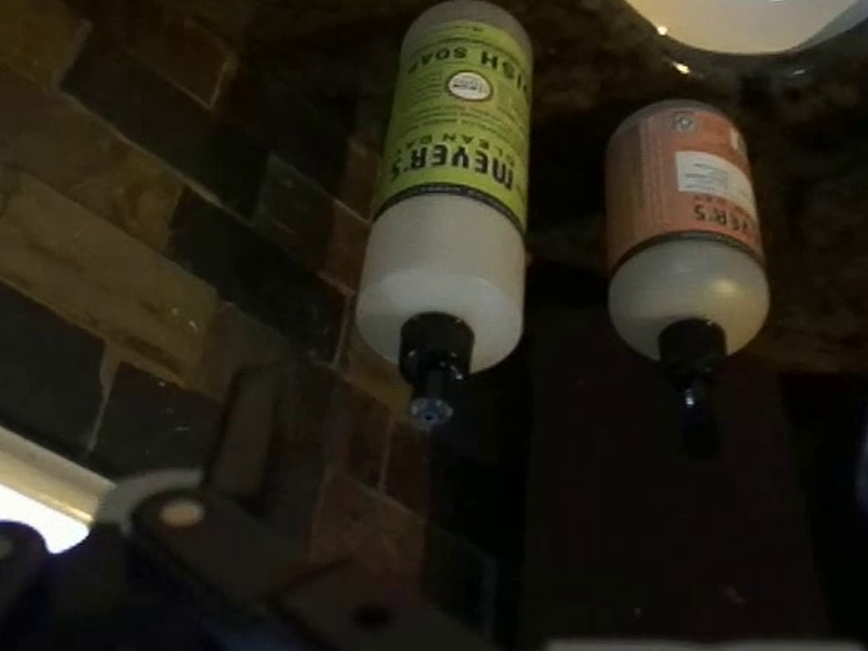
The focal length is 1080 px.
### Set the gripper width for the bottle near (x=441, y=277): how wide is it? Report lengths in cm. Just the number.
5.8

